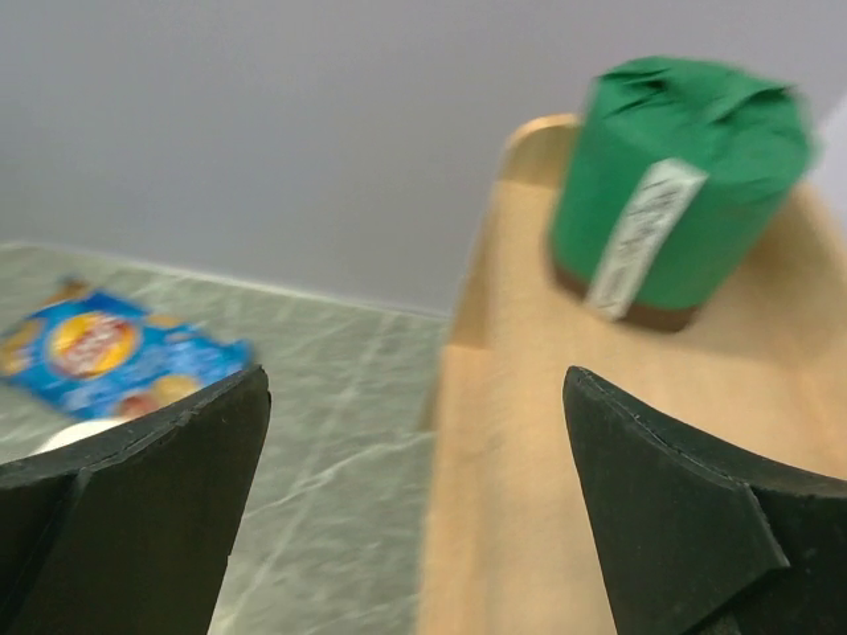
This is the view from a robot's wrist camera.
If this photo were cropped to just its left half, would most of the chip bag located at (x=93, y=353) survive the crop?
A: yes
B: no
A
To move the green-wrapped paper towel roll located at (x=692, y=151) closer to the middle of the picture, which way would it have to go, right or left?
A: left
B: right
A
